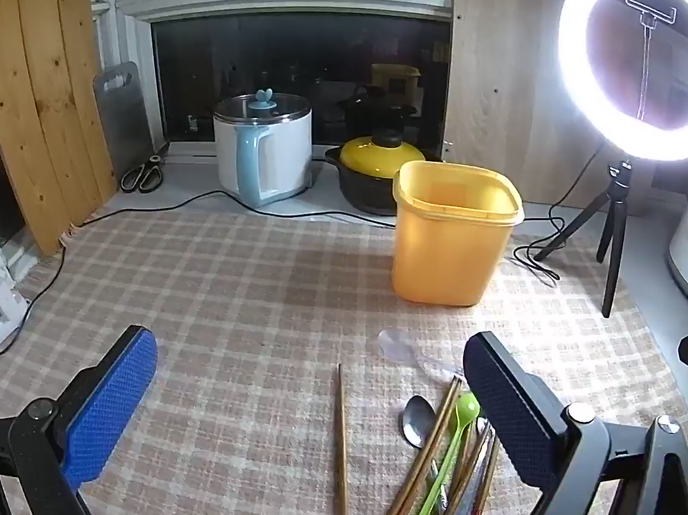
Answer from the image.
Question: Find the true width of the white kettle at x=262, y=133. Roughly is fine. Answer in a sentence.
Answer: The real width of the white kettle at x=262, y=133 is roughly 156 mm.

Question: Need depth of the metal spoon at x=417, y=420 from the camera. Roughly is fine. Answer in a sentence.
Answer: The camera sees the metal spoon at x=417, y=420 at a depth of 295 mm.

Question: Which object lies further away from the lens, the green plastic spoon at x=467, y=407 or the white kettle at x=262, y=133? Answer in a sentence.
Answer: Checking the green plastic spoon at x=467, y=407 against the white kettle at x=262, y=133, the farther from the camera turns out to be the white kettle.

